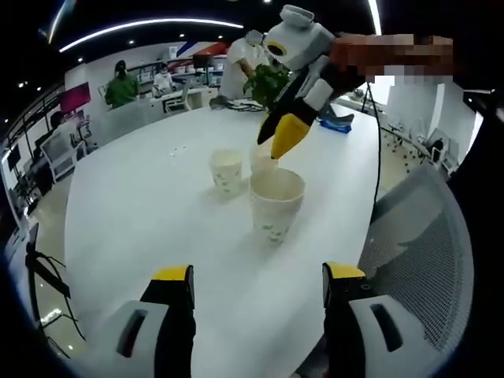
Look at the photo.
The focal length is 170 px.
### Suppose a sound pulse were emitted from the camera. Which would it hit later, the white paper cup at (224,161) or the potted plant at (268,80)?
The potted plant.

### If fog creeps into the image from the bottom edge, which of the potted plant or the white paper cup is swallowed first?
The white paper cup.

